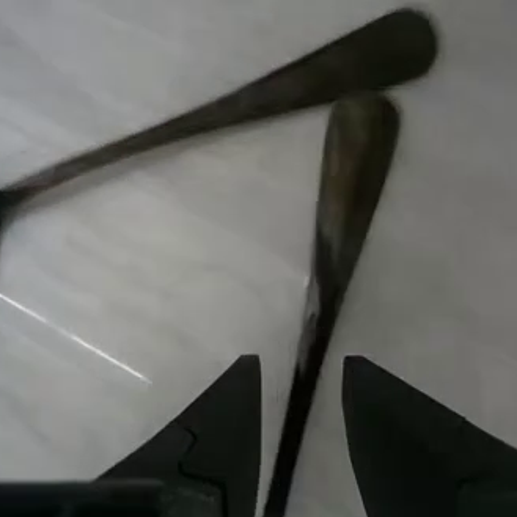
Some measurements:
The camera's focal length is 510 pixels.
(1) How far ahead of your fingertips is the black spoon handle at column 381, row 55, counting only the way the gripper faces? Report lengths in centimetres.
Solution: 3.7
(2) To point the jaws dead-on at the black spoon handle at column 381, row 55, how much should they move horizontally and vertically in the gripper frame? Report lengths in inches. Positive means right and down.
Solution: (0.8, -2.6)
